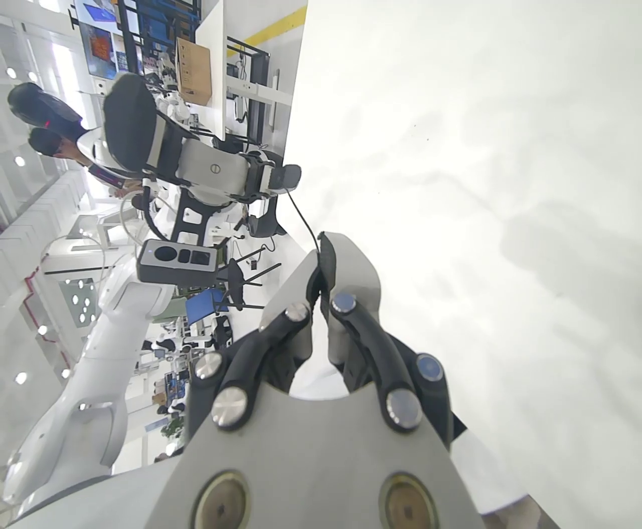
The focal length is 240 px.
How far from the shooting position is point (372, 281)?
0.325 feet

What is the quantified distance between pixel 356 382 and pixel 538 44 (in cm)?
29.4

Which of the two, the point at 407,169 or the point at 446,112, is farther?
the point at 407,169

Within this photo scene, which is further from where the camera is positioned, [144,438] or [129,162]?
[144,438]

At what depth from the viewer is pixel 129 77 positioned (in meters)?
0.14

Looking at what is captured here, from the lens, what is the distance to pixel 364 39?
33.6 cm

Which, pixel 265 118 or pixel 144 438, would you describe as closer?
pixel 265 118

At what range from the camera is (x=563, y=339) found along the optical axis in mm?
189

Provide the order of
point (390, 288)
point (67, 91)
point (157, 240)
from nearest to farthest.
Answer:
point (157, 240), point (390, 288), point (67, 91)

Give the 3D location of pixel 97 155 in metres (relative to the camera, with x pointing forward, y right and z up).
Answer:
(1.126, -1.153, 0.488)

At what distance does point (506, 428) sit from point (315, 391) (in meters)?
0.34

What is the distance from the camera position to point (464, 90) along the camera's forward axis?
23.4cm

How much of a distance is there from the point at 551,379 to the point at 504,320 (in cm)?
5.5

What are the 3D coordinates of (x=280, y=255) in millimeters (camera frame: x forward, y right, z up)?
(2311, -448, -31)

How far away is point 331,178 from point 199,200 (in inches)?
9.53

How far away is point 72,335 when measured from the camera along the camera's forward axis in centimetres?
477.5

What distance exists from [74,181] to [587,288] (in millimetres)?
7190

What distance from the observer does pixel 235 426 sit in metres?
0.05

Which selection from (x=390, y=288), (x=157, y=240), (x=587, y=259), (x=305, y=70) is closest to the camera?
(x=587, y=259)

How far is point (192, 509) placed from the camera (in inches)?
1.69

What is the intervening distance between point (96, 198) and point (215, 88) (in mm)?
5657

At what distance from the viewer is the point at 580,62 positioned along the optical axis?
0.17m

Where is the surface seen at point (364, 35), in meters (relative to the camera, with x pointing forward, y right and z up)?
(0.334, 0.059, 0.320)
